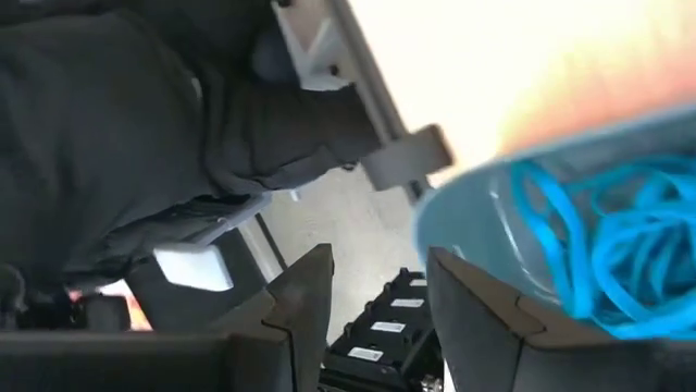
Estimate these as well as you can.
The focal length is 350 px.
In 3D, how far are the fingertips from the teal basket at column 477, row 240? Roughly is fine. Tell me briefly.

Roughly 80 mm.

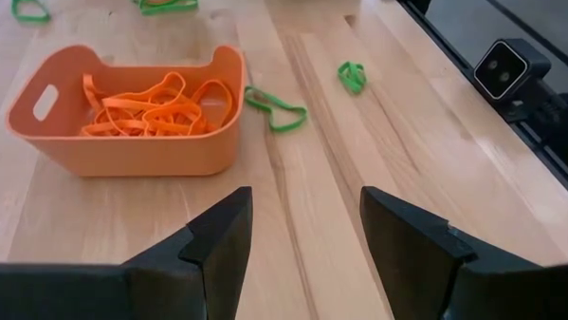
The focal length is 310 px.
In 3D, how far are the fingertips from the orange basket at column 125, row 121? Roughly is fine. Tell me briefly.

Roughly 191 mm.

